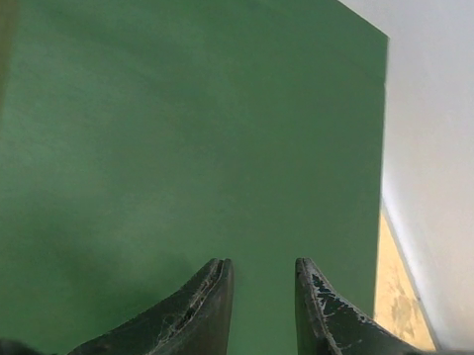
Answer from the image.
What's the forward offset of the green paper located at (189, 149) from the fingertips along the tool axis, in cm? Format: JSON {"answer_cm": 6.9}
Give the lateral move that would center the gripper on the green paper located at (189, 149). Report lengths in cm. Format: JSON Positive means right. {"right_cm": -3.7}
